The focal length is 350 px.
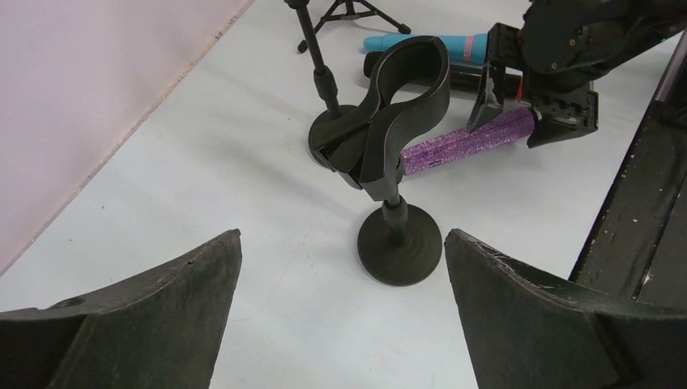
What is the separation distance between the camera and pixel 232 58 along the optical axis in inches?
25.78

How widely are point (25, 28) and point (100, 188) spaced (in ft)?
0.807

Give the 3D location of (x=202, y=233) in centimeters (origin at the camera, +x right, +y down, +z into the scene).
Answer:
(-21.4, 5.8, 51.9)

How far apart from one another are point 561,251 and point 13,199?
0.792m

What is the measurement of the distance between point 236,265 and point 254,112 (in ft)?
1.619

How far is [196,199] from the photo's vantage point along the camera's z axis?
546mm

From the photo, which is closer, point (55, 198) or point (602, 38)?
point (602, 38)

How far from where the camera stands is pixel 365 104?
8.08 inches

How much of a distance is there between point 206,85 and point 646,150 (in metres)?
0.693

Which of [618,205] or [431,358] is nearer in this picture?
[431,358]

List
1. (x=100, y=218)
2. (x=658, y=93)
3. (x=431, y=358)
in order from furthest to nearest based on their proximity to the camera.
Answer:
(x=100, y=218), (x=658, y=93), (x=431, y=358)

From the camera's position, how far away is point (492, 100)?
0.380 metres

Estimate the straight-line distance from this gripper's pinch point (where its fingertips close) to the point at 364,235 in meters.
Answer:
0.319

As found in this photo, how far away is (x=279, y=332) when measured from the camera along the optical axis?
44.5cm

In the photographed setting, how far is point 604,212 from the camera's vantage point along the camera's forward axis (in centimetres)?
43.4

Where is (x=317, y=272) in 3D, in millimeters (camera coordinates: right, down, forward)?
(-39, 104, 467)

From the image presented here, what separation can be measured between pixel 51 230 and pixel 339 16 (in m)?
0.610

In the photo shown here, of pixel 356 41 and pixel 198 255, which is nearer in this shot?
pixel 198 255

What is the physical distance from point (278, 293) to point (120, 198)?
1.074 feet

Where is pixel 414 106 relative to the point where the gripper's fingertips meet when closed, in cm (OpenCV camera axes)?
(4.0, -6.9, 4.8)

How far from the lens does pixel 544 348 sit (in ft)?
0.245

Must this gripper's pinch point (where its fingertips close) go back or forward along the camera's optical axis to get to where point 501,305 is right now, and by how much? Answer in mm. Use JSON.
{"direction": "back", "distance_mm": 54}

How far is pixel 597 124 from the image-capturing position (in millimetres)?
391

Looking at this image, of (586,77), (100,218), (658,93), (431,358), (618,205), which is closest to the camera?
(586,77)

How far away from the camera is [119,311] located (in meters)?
0.070

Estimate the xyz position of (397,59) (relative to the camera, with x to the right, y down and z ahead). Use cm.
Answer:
(3.2, -8.3, 21.4)

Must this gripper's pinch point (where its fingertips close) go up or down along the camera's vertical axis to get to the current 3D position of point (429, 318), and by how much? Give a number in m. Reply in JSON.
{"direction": "down", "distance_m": 0.130}
